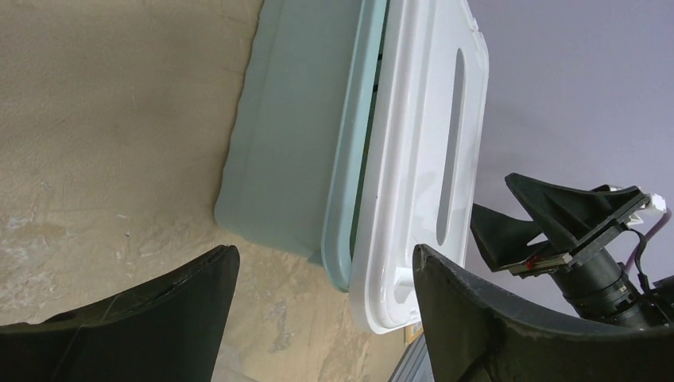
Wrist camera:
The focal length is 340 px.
The difference in camera distance, the spot at pixel (582,198) minus the spot at pixel (303,208), is 98 mm.
In camera coordinates, the spot at pixel (172,312) has a depth of 89 mm.
Checking the spot at pixel (440,339) against the spot at pixel (88,54), the farther from the camera turns out to be the spot at pixel (88,54).
The range from the camera to the spot at pixel (644,261) is 458 mm.
